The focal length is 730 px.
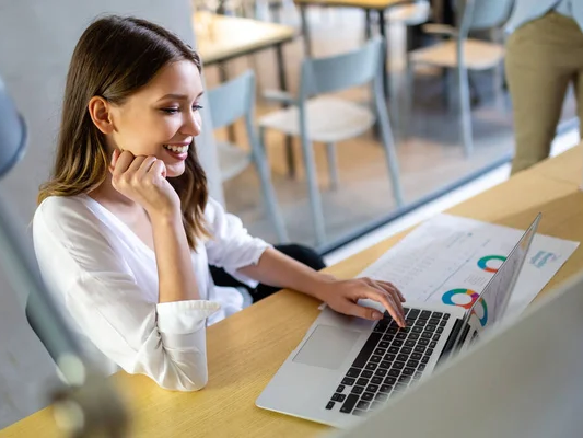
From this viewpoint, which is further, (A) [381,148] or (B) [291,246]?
(A) [381,148]

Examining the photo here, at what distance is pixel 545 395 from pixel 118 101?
84 cm

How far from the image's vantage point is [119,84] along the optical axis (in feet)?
3.75

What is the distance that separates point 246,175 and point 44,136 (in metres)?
1.70

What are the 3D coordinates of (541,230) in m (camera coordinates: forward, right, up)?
(1.40, 0.48, -0.02)

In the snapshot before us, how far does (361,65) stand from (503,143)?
121cm

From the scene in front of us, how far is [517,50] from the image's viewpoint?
2091 mm

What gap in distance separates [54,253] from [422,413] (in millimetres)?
812

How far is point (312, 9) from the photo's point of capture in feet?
21.1

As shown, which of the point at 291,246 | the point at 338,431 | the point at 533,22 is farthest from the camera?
the point at 533,22

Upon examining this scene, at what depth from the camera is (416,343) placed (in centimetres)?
111

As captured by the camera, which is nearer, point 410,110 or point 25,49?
point 25,49

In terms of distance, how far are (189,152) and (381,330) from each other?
1.63 feet

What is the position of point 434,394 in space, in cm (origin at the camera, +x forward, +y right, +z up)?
(48, 9, -12)

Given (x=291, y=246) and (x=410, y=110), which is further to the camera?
(x=410, y=110)

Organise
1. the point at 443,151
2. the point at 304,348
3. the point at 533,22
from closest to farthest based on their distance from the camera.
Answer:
1. the point at 304,348
2. the point at 533,22
3. the point at 443,151

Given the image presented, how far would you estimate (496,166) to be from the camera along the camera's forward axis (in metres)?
3.45

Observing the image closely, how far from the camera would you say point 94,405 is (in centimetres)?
38

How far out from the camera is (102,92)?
116 centimetres

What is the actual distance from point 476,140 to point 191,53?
111 inches

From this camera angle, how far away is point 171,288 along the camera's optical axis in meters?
1.11

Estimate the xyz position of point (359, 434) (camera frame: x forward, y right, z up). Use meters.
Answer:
(0.45, 0.04, -0.13)

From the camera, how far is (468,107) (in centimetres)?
421
